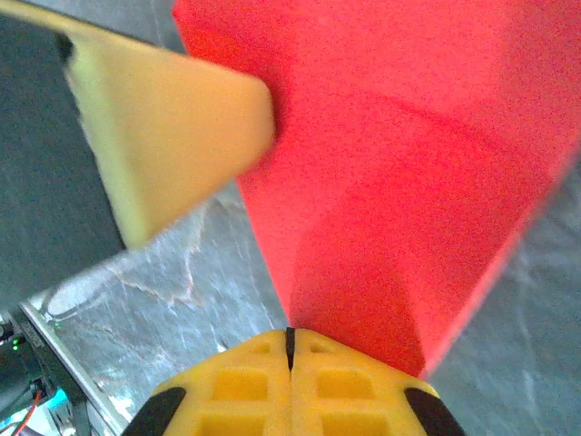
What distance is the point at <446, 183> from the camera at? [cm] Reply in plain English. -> It's roughly 6.1 centimeters from the lens.
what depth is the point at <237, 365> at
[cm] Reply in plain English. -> I'd say 7.2 centimeters.
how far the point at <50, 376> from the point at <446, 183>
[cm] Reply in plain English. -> That's roughly 36.7 centimeters.
